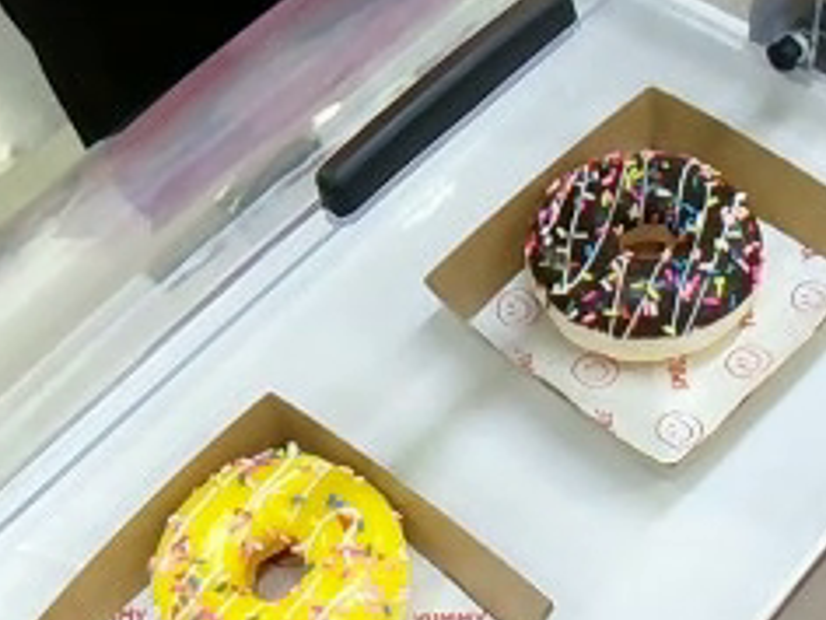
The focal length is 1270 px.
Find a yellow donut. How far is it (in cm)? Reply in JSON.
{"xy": [288, 502], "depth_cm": 44.8}
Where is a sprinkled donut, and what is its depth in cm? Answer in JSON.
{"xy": [645, 250], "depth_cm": 48.5}
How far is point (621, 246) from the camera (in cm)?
48.7
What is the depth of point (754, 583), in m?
0.443
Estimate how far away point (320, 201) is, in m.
0.324
